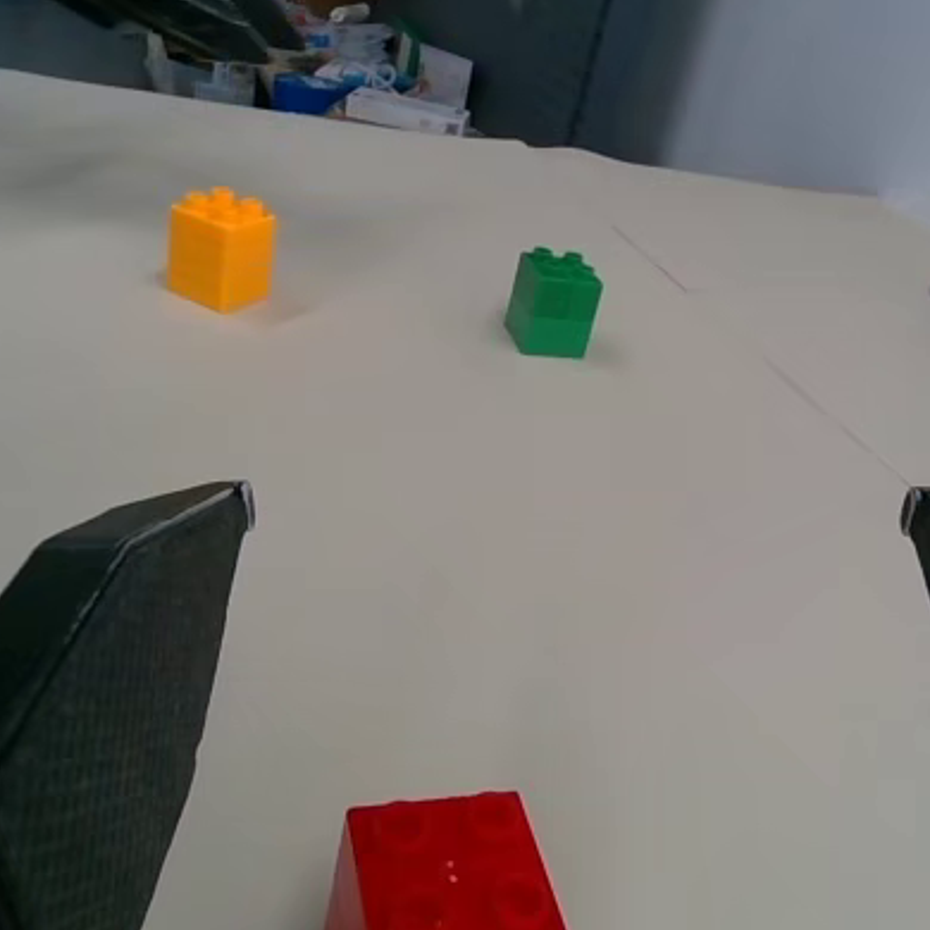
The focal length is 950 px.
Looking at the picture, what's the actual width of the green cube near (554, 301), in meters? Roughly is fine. About 0.04 meters
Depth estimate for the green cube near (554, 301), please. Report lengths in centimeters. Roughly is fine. About 41 centimeters
